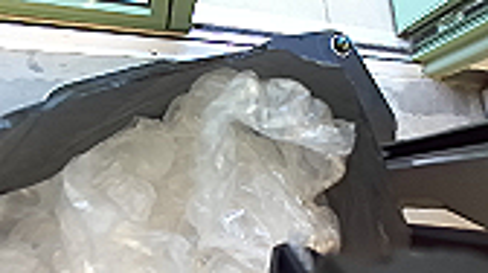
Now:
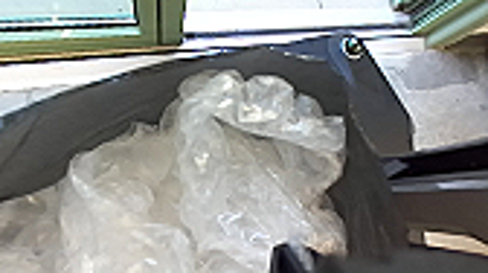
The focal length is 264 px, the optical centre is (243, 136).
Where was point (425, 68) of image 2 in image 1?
[420, 94]
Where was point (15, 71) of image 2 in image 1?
[21, 31]
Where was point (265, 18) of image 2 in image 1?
[276, 21]
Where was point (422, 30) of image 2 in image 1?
[421, 58]
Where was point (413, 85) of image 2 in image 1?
[407, 109]
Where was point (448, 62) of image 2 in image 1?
[443, 92]
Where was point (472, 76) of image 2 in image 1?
[463, 110]
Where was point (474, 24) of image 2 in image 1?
[471, 59]
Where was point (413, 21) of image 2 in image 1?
[414, 49]
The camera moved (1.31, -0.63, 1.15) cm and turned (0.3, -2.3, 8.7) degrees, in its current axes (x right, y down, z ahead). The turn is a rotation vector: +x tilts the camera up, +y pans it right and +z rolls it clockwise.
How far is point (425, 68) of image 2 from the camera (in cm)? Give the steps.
In image 1: (420, 94)
Lens distortion: small
Without the rotation = (420, 94) rotated by (-0.3, 2.3, -8.7) degrees = (427, 66)
Shift in x = 427 - 425 = 2 px, too small to triangulate
Depth ≈ 109.9 cm
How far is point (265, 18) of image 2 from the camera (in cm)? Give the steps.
In image 1: (276, 21)
Lens distortion: small
Without the rotation = (276, 21) rotated by (-0.3, 2.3, -8.7) degrees = (269, 18)
Shift in x = 269 - 265 = 4 px, too small to triangulate
Depth ≈ 93.1 cm
